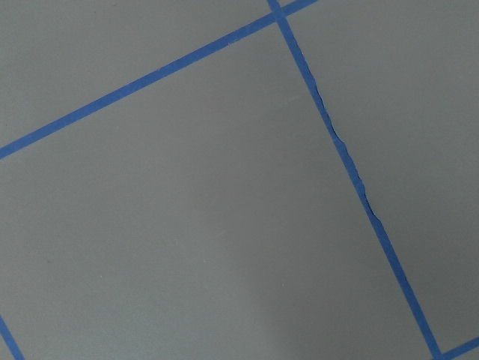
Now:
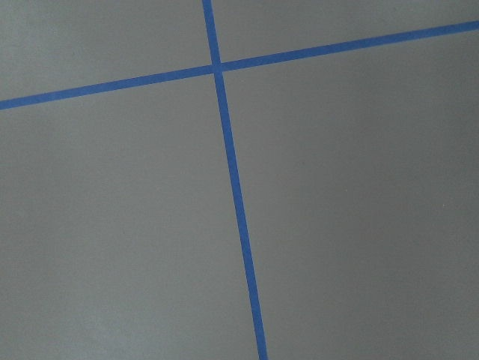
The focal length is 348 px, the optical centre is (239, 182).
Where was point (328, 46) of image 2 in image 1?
[36, 132]
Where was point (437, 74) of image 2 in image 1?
[158, 127]
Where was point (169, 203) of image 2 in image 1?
out of view
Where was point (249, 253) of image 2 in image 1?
out of view
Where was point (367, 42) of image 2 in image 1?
[74, 115]
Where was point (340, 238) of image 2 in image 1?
[115, 323]
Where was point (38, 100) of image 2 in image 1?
out of view
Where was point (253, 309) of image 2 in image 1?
out of view
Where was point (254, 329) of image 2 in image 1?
out of view
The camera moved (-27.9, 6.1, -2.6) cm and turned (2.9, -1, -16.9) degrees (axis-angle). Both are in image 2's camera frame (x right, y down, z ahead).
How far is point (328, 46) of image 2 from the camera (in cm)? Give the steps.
Match in image 1: (36, 132)
Lens distortion: small
Without the rotation = (36, 132) rotated by (-2.9, 1, 16.9) degrees = (66, 95)
Parallax in x = 66 - 328 = -262 px
Pixels from centre = 66 - 239 = -173 px
Depth = (focal length * move right - pixels from centre * move ahead) / parallax = (348 * (-27.9) - (-173) * (-2.6)) / (-262) = (-9709.2 - 449.8) / (-262) = -10159 / (-262) = 38.8 cm
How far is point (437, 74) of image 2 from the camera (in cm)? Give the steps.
Match in image 1: (158, 127)
Lens distortion: small
Without the rotation = (158, 127) rotated by (-2.9, 1, 16.9) degrees = (182, 125)
Parallax in x = 182 - 437 = -255 px
Pixels from centre = 182 - 239 = -57 px
Depth = (focal length * move right - pixels from centre * move ahead) / parallax = (348 * (-27.9) - (-57) * (-2.6)) / (-255) = (-9709.2 - 148.2) / (-255) = -9857.4 / (-255) = 38.7 cm
